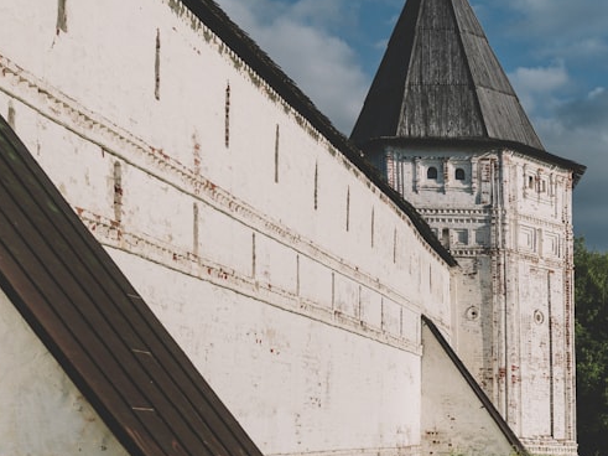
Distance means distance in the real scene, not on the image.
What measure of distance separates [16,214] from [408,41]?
25.8 metres

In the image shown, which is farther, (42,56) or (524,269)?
(524,269)

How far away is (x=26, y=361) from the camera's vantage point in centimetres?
614

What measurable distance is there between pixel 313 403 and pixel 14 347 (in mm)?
10284

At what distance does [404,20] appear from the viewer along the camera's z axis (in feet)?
106

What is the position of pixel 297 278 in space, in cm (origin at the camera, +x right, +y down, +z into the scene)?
(-8, 69, 1564)

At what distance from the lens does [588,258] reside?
41432 millimetres

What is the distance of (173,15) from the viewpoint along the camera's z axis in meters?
11.8

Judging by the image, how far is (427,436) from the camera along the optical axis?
24.1 meters

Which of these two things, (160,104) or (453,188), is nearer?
(160,104)

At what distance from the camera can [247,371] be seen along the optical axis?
1332 cm

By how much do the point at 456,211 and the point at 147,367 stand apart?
2244 cm

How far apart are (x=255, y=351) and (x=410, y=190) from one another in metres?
15.8

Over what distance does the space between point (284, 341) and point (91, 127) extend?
5.85 metres

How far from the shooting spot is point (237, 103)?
13.5m

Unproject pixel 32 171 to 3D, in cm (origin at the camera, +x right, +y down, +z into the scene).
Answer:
(-173, -36, 739)

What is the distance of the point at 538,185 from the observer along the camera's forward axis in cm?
2971

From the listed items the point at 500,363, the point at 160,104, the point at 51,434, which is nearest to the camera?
the point at 51,434

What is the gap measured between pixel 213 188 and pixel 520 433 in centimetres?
1811

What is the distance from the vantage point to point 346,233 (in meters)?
18.5

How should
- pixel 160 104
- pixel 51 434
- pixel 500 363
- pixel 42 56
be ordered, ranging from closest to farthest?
pixel 51 434
pixel 42 56
pixel 160 104
pixel 500 363

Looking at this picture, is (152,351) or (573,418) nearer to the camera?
(152,351)

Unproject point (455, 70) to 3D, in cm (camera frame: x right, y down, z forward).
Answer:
(408, -427, 3047)
